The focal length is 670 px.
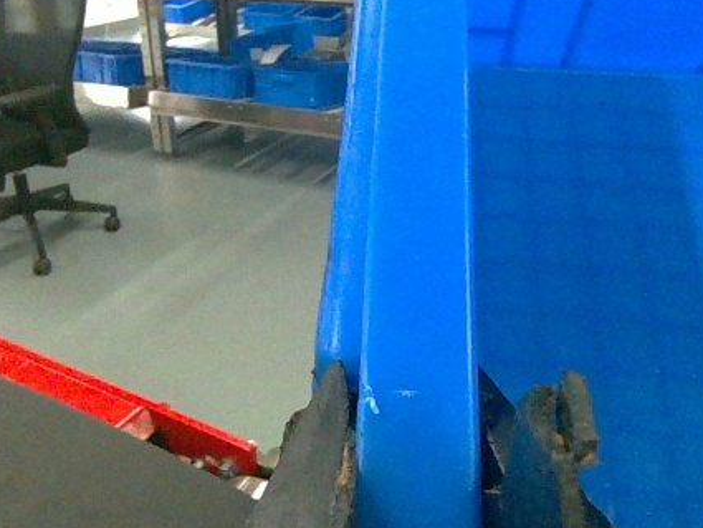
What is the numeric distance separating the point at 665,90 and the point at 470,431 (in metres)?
0.280

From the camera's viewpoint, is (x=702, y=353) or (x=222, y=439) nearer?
(x=702, y=353)

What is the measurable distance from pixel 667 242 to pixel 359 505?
240mm

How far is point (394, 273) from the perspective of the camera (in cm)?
9.0

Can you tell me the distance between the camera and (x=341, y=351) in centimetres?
9.5

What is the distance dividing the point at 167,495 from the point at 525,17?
37.1 cm

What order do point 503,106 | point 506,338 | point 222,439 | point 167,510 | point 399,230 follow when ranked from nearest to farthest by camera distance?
1. point 399,230
2. point 506,338
3. point 503,106
4. point 167,510
5. point 222,439

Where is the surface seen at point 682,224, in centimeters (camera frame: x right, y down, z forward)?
(13.8, -1.7, 28.0)

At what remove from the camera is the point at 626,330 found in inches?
10.20

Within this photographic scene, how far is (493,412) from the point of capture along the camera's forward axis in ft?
0.284

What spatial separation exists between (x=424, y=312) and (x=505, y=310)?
179 mm

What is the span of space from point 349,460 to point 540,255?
0.669 ft

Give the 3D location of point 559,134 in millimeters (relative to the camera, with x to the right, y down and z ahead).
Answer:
(93, -58, 299)

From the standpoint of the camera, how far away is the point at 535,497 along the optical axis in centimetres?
7.3

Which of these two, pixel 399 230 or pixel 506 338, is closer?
pixel 399 230

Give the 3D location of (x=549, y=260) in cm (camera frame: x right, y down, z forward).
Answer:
(8.0, -0.2, 27.2)

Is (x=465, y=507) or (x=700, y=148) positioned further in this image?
(x=700, y=148)

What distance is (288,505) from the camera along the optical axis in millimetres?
72

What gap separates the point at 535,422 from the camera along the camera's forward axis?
8.0 cm

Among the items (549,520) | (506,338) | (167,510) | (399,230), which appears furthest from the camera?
(167,510)

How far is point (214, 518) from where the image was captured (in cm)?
43.7

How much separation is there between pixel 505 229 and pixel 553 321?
43 mm

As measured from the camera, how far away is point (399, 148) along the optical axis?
100 mm
